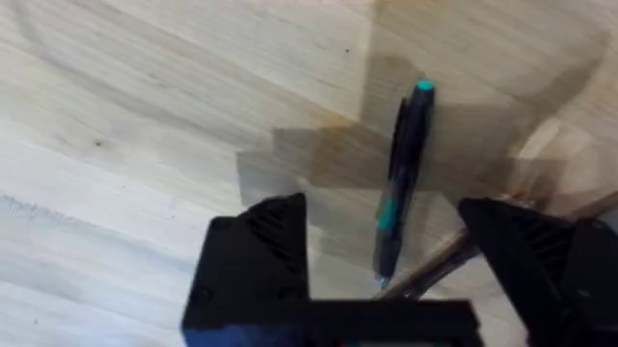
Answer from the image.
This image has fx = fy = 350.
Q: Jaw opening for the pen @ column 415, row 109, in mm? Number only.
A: 14
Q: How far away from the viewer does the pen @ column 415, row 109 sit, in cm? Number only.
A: 16.8
